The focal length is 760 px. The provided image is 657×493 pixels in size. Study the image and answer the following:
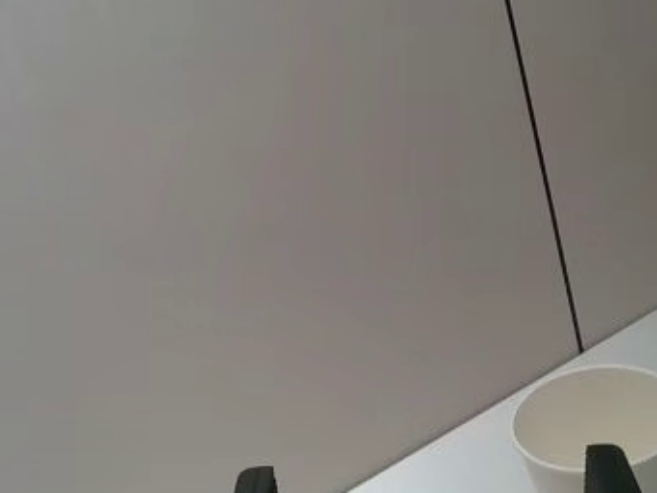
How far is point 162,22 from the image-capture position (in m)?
0.439

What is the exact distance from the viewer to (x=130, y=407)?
476mm

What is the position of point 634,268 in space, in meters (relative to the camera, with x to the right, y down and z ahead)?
(0.264, 0.019, 0.634)

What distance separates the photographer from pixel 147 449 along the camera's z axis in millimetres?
486

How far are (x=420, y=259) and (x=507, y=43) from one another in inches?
6.63

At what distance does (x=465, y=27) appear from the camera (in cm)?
52.0

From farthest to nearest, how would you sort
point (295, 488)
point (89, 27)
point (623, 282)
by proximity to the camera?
point (623, 282), point (295, 488), point (89, 27)

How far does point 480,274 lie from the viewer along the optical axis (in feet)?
1.856

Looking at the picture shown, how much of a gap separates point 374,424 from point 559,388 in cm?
17.6

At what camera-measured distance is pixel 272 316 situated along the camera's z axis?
1.651 ft

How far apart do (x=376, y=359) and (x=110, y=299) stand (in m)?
0.188

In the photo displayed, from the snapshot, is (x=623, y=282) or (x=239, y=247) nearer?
(x=239, y=247)

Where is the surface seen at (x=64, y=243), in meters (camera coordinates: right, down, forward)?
(-0.147, -0.002, 0.442)

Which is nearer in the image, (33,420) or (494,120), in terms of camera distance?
(33,420)

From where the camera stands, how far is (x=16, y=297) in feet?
1.434

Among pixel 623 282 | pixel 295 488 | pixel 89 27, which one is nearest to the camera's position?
pixel 89 27

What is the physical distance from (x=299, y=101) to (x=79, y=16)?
0.444ft

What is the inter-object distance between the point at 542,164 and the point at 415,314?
6.03 inches

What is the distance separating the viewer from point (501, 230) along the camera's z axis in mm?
567

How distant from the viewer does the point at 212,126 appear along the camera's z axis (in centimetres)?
46.3

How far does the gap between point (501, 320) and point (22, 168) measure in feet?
1.159

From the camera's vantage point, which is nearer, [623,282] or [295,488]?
[295,488]

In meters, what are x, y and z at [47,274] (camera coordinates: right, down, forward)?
(-0.156, 0.015, 0.441)
